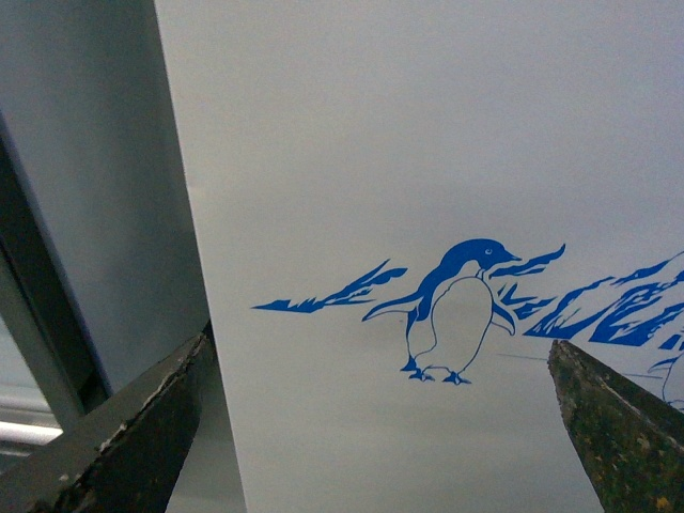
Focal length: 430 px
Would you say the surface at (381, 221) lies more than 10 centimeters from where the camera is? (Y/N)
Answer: Y
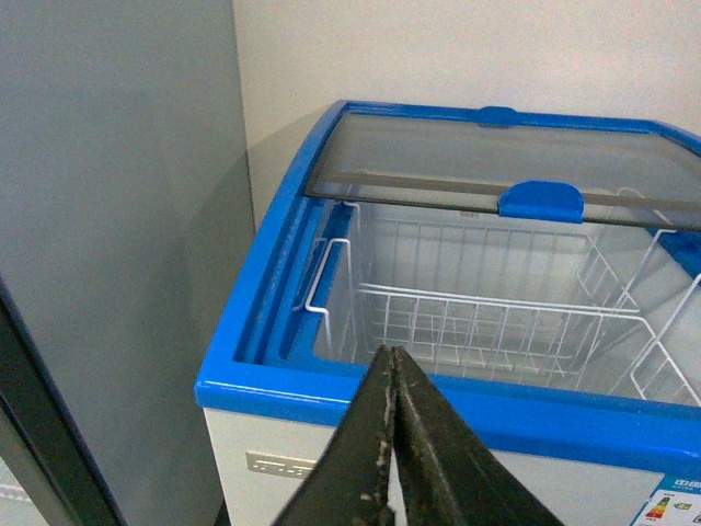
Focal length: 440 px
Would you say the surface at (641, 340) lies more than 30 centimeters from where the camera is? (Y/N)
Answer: Y
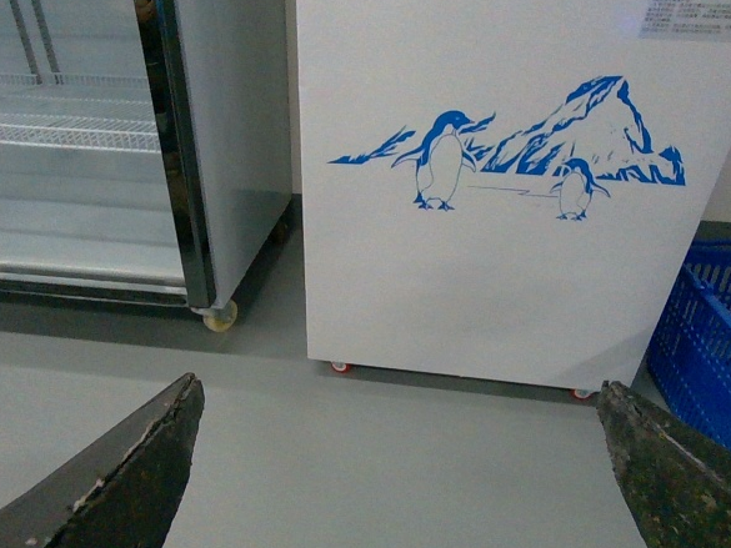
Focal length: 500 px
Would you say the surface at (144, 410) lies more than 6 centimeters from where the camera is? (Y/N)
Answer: Y
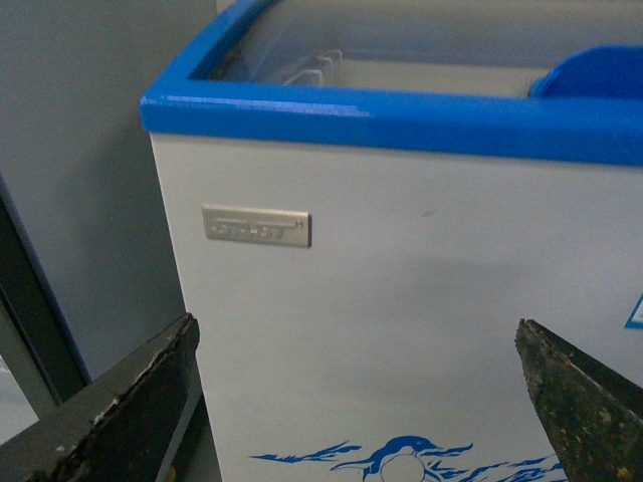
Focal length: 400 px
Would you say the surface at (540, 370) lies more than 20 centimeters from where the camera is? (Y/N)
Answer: N
